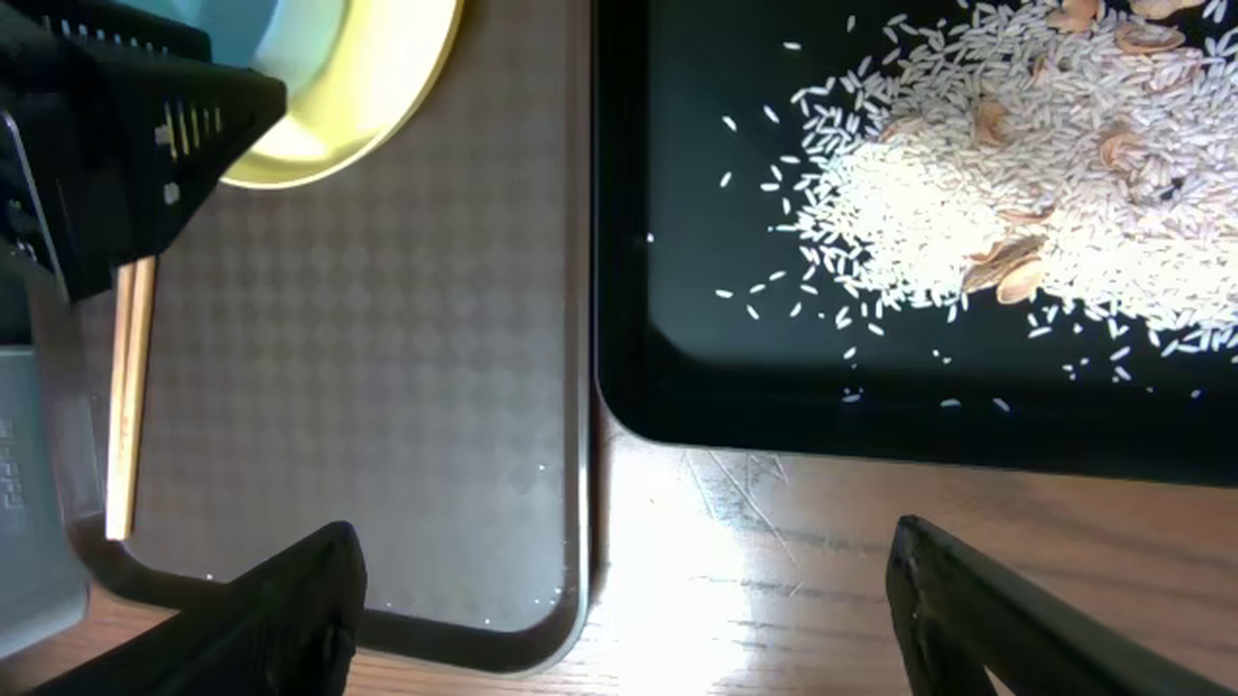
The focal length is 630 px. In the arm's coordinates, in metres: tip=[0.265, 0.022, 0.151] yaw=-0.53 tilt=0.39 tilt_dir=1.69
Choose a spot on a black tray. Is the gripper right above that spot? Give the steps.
Black tray: at (720, 379)
Going straight down, the gripper lands at: (713, 386)
Error right in the image ~ 0.002 m
Error up in the image ~ 0.004 m
Image right, in the arm's axes = (cos(yaw), sin(yaw)) = (cos(-0.53), sin(-0.53)) = (0.863, -0.506)
Image up, in the arm's axes = (-sin(yaw), cos(yaw)) = (0.506, 0.863)
Move = error right * image right + error up * image up = 0.002 * (0.863, -0.506) + 0.004 * (0.506, 0.863) = (0.004, 0.002) m
New position = tip + move = (0.265, 0.022) + (0.004, 0.002) = (0.269, 0.024) m
Length of the move = sqrt(0.004**2 + 0.002**2) = 0.004 m
Lined up (within 0.02 m)? 0.004 < 0.02, so yes
